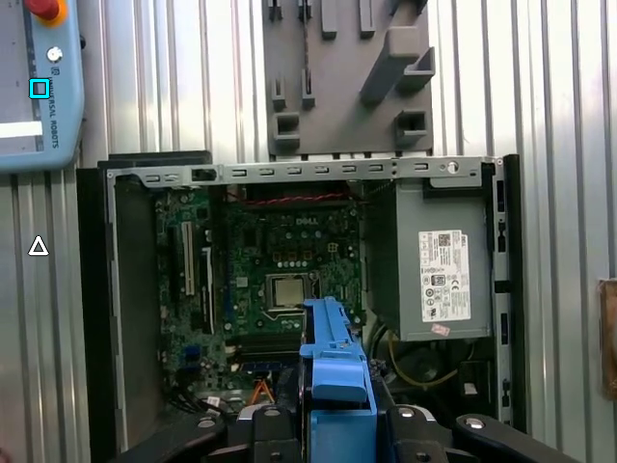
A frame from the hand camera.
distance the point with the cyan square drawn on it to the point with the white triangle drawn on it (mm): 185
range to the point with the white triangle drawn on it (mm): 464
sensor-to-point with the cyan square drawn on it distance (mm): 425
